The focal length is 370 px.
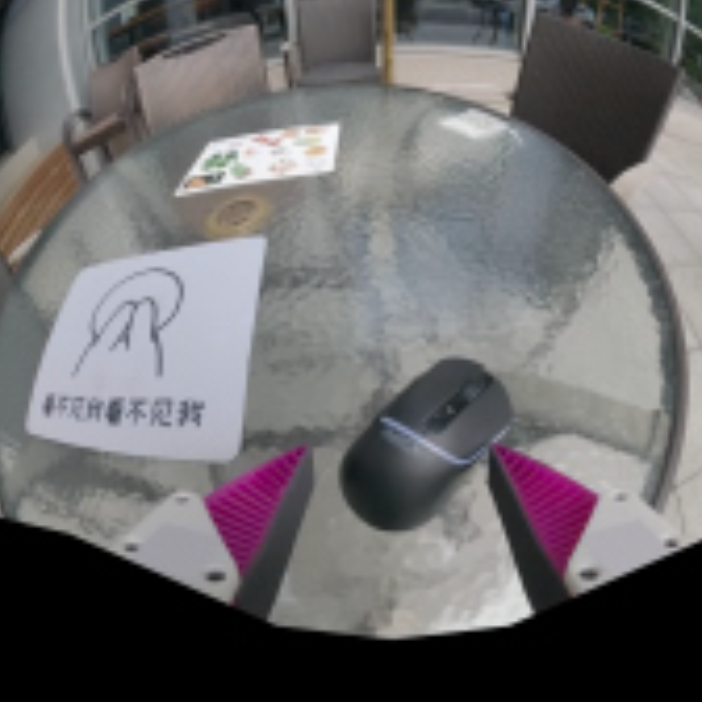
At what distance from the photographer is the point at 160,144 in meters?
0.532

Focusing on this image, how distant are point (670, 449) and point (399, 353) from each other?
8.66 inches

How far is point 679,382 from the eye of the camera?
20.2 centimetres

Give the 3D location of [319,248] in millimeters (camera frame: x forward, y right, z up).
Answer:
(318, -29, 91)

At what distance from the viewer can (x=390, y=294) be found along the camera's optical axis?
11.11 inches

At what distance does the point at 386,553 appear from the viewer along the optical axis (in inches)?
7.25

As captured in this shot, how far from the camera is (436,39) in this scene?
2148 millimetres

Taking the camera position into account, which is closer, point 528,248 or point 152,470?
point 152,470

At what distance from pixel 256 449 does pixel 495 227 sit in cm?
28.2

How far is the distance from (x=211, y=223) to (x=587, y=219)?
40.9 cm

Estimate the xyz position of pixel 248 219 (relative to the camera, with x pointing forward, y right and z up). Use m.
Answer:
(0.352, -0.109, 0.133)

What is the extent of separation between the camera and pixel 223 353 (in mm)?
267

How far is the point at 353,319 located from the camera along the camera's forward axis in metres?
0.273

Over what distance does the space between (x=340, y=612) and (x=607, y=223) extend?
1.409ft

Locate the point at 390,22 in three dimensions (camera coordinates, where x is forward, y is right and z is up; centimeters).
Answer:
(73.1, 8.2, 94.1)

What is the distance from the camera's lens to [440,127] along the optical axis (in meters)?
0.440

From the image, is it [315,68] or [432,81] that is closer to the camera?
[315,68]

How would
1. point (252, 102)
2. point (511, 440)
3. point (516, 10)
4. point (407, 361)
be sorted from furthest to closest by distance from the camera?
1. point (516, 10)
2. point (252, 102)
3. point (407, 361)
4. point (511, 440)

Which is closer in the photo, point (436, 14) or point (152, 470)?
point (152, 470)

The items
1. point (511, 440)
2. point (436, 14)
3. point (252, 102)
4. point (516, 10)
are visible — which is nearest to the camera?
point (511, 440)

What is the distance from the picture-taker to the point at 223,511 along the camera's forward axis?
103mm

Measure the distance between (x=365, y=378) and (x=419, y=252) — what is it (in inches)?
5.04

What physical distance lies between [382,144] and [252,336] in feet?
1.037
